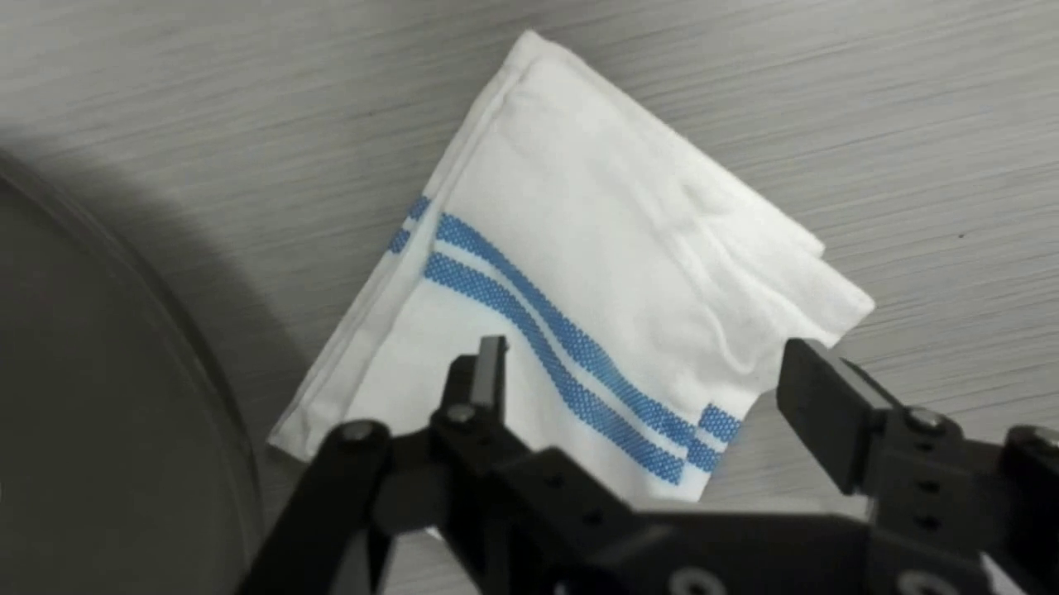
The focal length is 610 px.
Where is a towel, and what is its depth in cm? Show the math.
Pixel: (586, 245)
Endpoints: (398, 231), (719, 457)
Size in the image = √((719 − 398)² + (457 − 231)²) = 393 px
True size ≈ 15.0 cm
Depth = focal length × true size ÷ size in the image = 610 × 15.0 ÷ 393 = 23.3 cm
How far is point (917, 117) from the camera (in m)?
0.218
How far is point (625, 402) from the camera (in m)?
0.232
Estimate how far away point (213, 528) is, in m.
0.257
